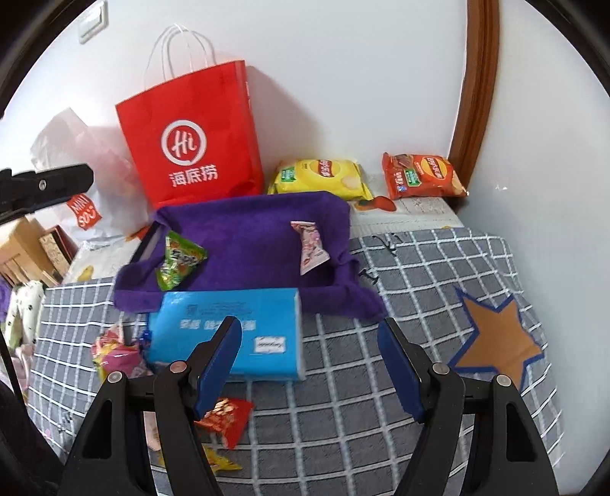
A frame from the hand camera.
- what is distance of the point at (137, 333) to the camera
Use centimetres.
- I'd estimate 24.9 cm.
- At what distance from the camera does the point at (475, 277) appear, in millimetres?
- The point at (475, 277) sits about 290 mm away.
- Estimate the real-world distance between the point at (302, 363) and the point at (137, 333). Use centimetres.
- The distance is about 23.7 cm.
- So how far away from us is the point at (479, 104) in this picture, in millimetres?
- It's roughly 322 mm from the lens.
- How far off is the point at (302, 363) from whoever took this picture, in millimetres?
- The point at (302, 363) sits about 196 mm away.
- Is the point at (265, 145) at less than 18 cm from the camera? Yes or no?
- no
